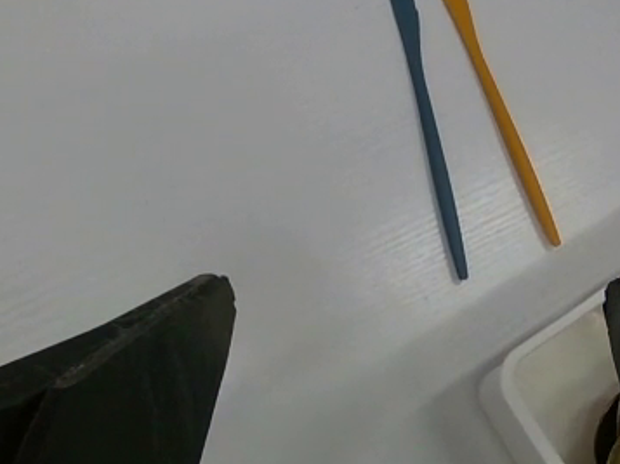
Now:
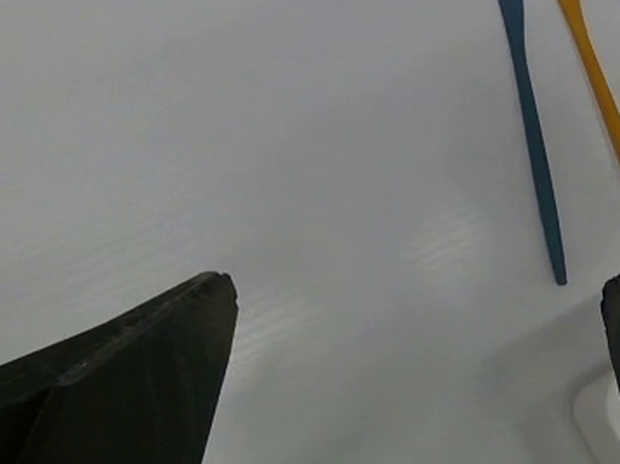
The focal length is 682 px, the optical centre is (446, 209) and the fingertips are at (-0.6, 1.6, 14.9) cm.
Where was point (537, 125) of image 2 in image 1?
[435, 131]
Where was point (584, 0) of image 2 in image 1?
[475, 15]
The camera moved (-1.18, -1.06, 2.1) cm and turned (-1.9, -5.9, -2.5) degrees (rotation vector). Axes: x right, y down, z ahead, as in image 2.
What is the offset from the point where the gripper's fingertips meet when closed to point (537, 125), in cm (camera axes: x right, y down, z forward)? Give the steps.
In image 1: (435, 131)
Lens distortion: small
Without the rotation = (435, 131) rotated by (1.9, 5.9, 2.5) degrees = (509, 109)
Shift in x = 509 − 537 = -28 px
Pixels from centre = 509 − 446 = 63 px
Depth = (focal length × move right − pixels from centre × move ahead) ÷ shift = (682 × (-1.18) − 63 × 2.1) ÷ (-28) = (-804.76 − 132.3) ÷ (-28) = -937.06 ÷ (-28) = 33.5 cm
Right of the camera = (x − centre x) × depth ÷ focal length = (537 − 446) × 33.5 ÷ 682 = 4.5 cm
Down from the camera = (y − centre y) × depth ÷ focal length = (125 − 209) × 33.5 ÷ 682 = -4.1 cm
Offset = (right, down, depth) − fingertips = (4.5, -4.1, 33.5) − (-0.6, 1.6, 14.9) = (5.1, -5.7, 18.6) cm
Between the fingers? no
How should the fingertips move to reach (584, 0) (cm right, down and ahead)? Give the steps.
In image 1: (475, 15)
Lens distortion: small
Without the rotation = (475, 15) rotated by (1.9, 5.9, 2.5) degrees = (556, -9)
Shift in x = 556 − 584 = -28 px
Pixels from centre = 556 − 446 = 110 px
Depth = (focal length × move right − pixels from centre × move ahead) ÷ shift = (682 × (-1.18) − 110 × 2.1) ÷ (-28) = (-804.76 − 231) ÷ (-28) = -1035.76 ÷ (-28) = 37.0 cm
Right of the camera = (x − centre x) × depth ÷ focal length = (584 − 446) × 37.0 ÷ 682 = 7.5 cm
Down from the camera = (y − centre y) × depth ÷ focal length = (0 − 209) × 37.0 ÷ 682 = -11.3 cm
Offset = (right, down, depth) − fingertips = (7.5, -11.3, 37.0) − (-0.6, 1.6, 14.9) = (8.1, -12.9, 22.1) cm
Between the fingers? no
